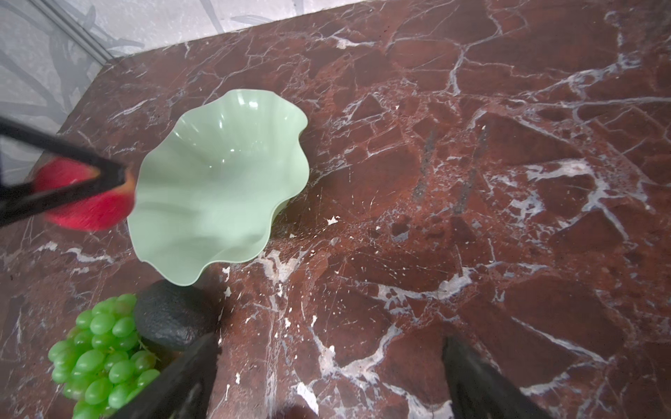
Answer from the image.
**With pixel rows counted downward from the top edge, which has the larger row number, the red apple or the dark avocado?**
The dark avocado.

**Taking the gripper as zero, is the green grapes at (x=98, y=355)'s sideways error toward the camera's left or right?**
Left.

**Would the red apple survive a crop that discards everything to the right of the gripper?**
Yes.

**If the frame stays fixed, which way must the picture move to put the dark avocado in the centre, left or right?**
Right.

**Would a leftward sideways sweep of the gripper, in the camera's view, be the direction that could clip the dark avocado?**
Yes.

